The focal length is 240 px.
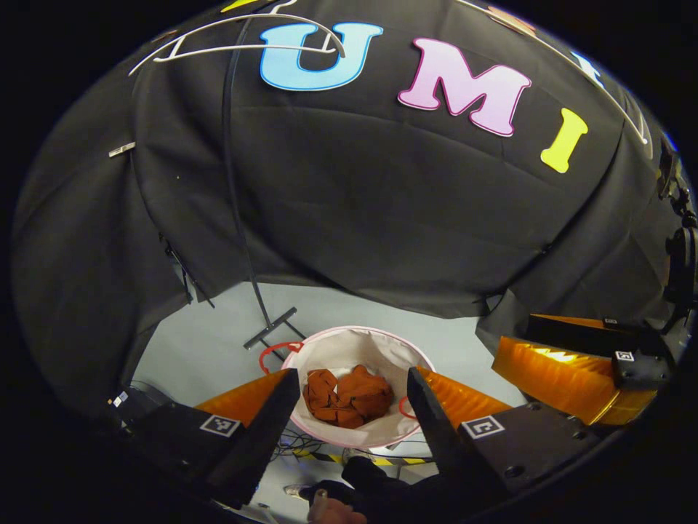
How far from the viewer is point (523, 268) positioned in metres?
0.83

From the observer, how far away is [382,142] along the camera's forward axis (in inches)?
21.47

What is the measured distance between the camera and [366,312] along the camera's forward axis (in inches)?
44.41

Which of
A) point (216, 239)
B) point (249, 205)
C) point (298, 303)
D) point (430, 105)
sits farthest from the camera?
point (298, 303)

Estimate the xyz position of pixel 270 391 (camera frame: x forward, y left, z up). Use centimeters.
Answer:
(10.7, 4.5, -8.2)

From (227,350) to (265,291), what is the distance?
405mm

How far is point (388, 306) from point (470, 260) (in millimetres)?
505

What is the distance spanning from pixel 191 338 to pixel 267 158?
1010 millimetres

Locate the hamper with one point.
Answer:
(366, 342)

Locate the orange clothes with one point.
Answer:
[348,394]

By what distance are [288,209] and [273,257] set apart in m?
0.31

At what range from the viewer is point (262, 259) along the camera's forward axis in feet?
3.34

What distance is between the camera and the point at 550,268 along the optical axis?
0.77m

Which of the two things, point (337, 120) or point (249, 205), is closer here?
point (337, 120)

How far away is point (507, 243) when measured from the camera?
2.403 ft

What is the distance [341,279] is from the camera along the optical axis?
1.04 metres

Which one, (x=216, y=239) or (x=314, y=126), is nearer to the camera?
(x=314, y=126)

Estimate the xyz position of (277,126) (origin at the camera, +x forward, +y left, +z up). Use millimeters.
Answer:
(532, 205, 435)

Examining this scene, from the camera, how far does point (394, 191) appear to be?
661 mm
